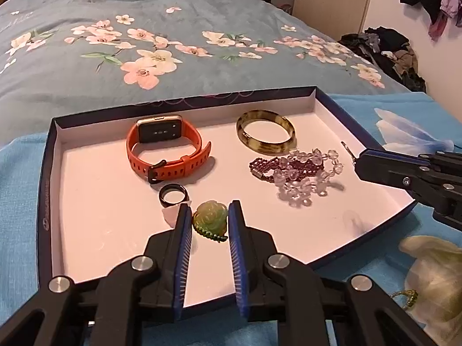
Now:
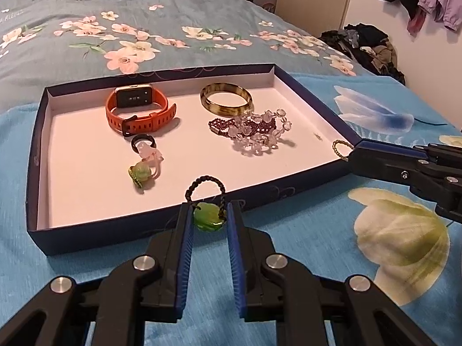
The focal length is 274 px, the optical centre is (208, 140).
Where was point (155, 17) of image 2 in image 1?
[173, 22]
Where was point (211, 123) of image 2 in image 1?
[251, 165]
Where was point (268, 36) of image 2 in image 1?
[293, 43]
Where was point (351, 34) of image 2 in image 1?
[372, 38]
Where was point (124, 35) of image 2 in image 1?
[142, 42]
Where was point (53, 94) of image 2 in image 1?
[62, 126]
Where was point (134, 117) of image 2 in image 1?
[163, 162]
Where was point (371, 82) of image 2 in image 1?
[409, 101]
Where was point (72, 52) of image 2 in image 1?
[85, 64]
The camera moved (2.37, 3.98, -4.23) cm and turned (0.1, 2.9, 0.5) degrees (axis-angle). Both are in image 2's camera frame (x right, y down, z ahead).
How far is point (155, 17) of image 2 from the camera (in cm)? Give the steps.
In image 1: (173, 22)
Lens distortion: too large to triangulate
Depth by eye ≈ 91.3 cm
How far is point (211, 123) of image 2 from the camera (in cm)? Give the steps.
In image 1: (251, 165)
Lens distortion: small
Corrected for the turn = (251, 165) rotated by (-0.1, -2.9, -0.5) degrees = (237, 165)
Parallax in y = 165 - 123 = 42 px
Pixels from centre = 165 - 140 = 25 px
Depth = (focal length * move down - pixels from centre * move ahead) / parallax = (274 * 3.98 - 25 * (-4.23)) / 42 = (1090.52 - (-105.75)) / 42 = 1196.27 / 42 = 28.5 cm
